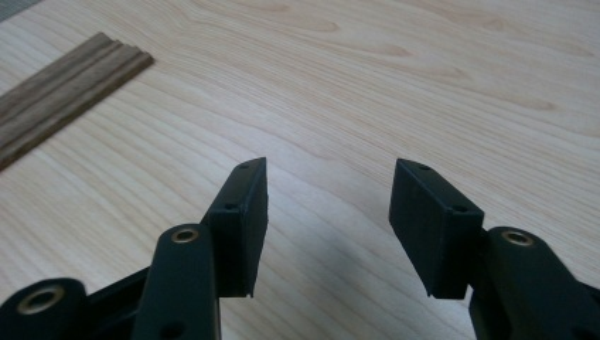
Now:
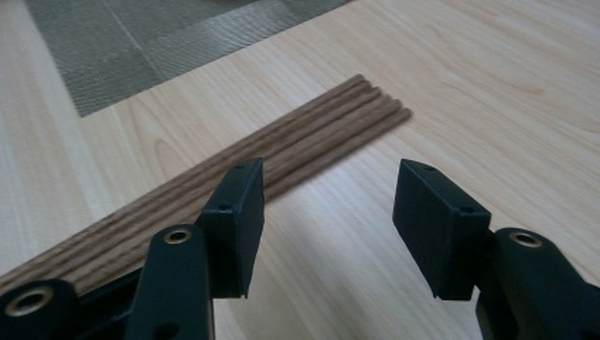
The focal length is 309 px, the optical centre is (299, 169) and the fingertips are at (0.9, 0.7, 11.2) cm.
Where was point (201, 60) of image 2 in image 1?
out of view
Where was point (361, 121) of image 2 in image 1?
[94, 75]
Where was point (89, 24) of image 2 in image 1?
out of view
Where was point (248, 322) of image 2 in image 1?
out of view
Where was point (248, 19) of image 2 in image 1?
out of view
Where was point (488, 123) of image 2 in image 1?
[233, 47]
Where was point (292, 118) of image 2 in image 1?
[17, 91]
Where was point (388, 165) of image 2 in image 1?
[131, 112]
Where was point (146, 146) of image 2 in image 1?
out of view
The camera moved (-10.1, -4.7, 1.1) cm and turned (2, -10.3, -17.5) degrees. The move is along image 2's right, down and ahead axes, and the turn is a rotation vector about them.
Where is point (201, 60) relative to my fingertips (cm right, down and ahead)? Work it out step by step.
Match in image 1: out of view, so can't triangulate
Depth ≈ 22.4 cm
Right of the camera = (x − centre x) × depth / focal length = (201 − 299) × 22.4 / 309 = -7.1 cm
Down from the camera = (y − centre y) × depth / focal length = (60 − 169) × 22.4 / 309 = -7.9 cm
Offset = (right, down, depth) − fingertips = (-7.1, -7.9, 22.4) − (0.9, 0.7, 11.2) = (-8.0, -8.6, 11.2) cm
Is that point where the fingertips would close? no
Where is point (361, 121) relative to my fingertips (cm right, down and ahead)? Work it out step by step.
Match in image 1: (94, 75)
Lens distortion: small
With the camera's turn undone = (94, 75) rotated by (-2, 10.3, 17.5) degrees = (199, 50)
Parallax in x = 199 − 361 = -162 px
Pixels from centre = 199 − 299 = -100 px
Depth = (focal length × move right − pixels from centre × move ahead) / parallax = (309 × (-10.1) − (-100) × 1.1) / (-162) = (-3120.9 − (-110)) / (-162) = -3010.9 / (-162) = 18.6 cm
Right of the camera = (x − centre x) × depth / focal length = (361 − 299) × 18.6 / 309 = 3.7 cm
Down from the camera = (y − centre y) × depth / focal length = (121 − 169) × 18.6 / 309 = -2.9 cm
Offset = (right, down, depth) − fingertips = (3.7, -2.9, 18.6) − (0.9, 0.7, 11.2) = (2.8, -3.6, 7.4) cm
Is that point where the fingertips would close? no
